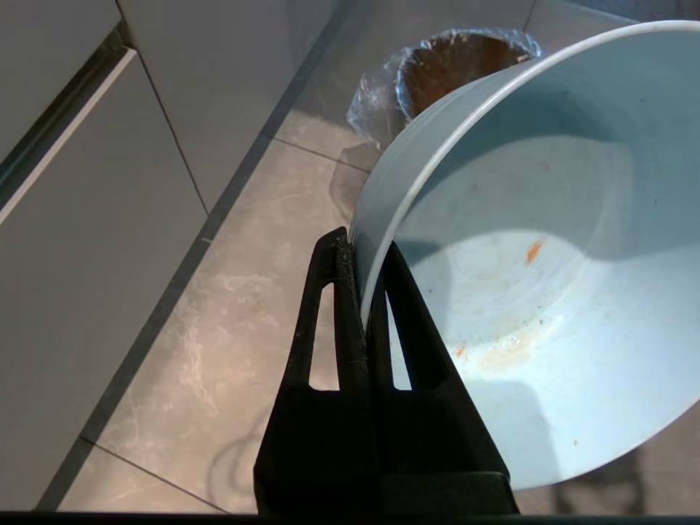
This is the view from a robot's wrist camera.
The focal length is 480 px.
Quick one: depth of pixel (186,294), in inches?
About 30.0 inches
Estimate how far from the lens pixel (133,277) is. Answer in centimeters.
About 56.0 centimeters
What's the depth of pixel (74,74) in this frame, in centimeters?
About 36.3 centimeters
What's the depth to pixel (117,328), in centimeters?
About 56.4 centimeters
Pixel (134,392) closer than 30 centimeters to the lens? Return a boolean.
False
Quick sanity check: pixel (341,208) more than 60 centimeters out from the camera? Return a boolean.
True
